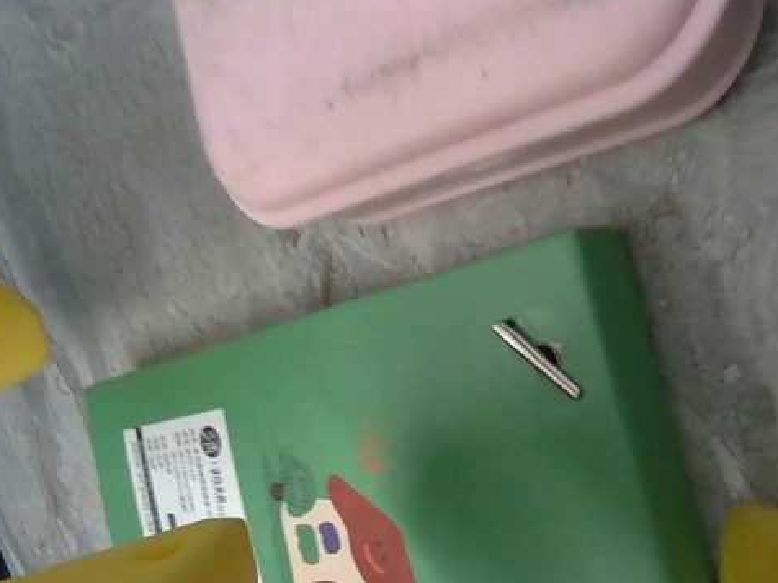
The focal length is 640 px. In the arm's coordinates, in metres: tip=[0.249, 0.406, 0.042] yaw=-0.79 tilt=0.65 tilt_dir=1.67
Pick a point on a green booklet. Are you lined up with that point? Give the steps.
Green booklet: at (478, 479)
Spot straight below the gripper: (506, 525)
Offset right in the picture ≈ -0.005 m
Offset up in the picture ≈ 0.006 m
Picture right, in the arm's axes = (cos(yaw), sin(yaw)) = (cos(-0.79), sin(-0.79)) = (0.704, -0.710)
Picture up, in the arm's axes = (-sin(yaw), cos(yaw)) = (0.710, 0.704)
Move = offset right × picture right + offset up × picture up = -0.005 × (0.704, -0.710) + 0.006 × (0.710, 0.704) = (0.001, 0.008) m
Goal = tip + move = (0.249, 0.406) + (0.001, 0.008) = (0.250, 0.414) m
Length of the move = √(0.001² + 0.008²) = 0.008 m
Lined up (within 0.02 m)? 0.008 < 0.02, so yes
